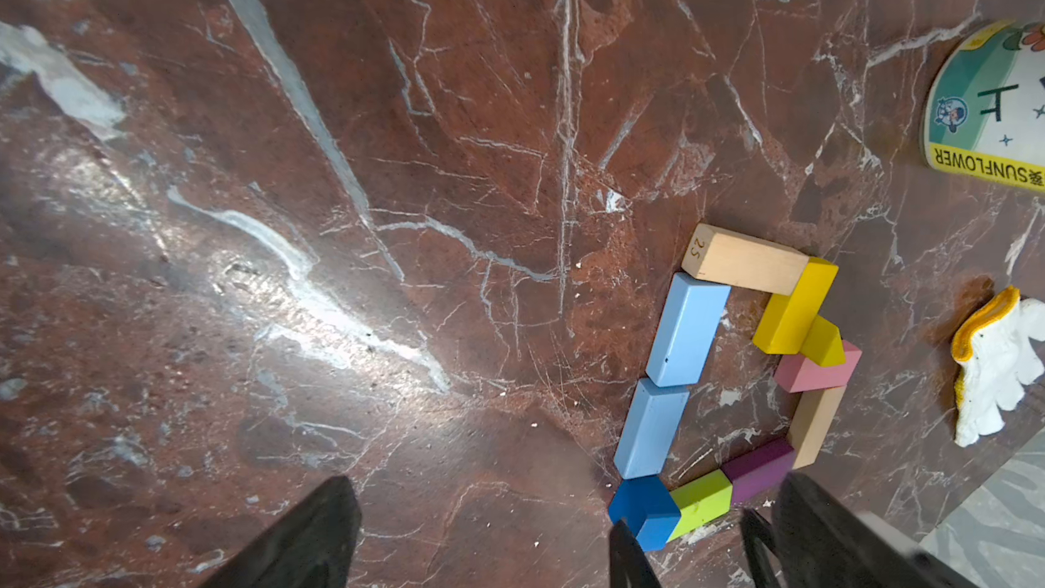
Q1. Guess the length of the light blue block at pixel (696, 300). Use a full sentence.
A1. In the real world, the longest dimension of the light blue block at pixel (696, 300) is about 61 mm.

